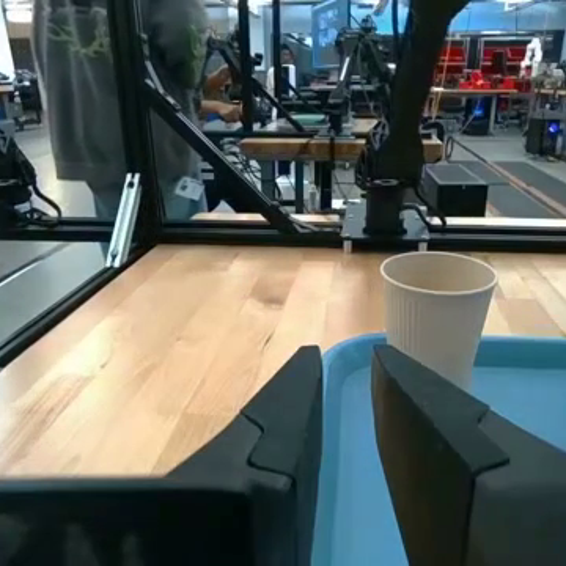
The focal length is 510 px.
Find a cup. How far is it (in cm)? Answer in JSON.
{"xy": [431, 274], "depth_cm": 39.5}
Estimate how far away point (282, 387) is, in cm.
8.2
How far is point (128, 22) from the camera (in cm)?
66.2
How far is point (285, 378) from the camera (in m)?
0.086
